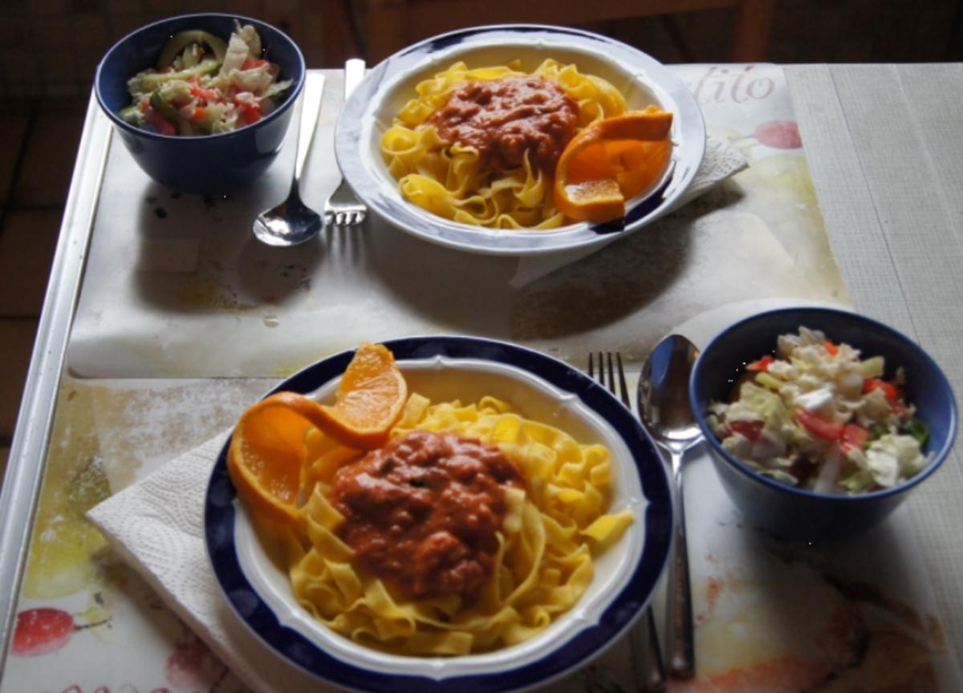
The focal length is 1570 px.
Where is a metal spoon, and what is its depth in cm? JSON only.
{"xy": [674, 439], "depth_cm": 80.7}
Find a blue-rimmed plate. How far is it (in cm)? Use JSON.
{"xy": [531, 54], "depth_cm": 105.5}
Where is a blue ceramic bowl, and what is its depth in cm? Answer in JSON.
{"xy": [794, 500], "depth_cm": 72.4}
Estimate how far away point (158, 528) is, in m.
0.76
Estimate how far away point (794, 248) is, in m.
0.93
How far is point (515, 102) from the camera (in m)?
0.97
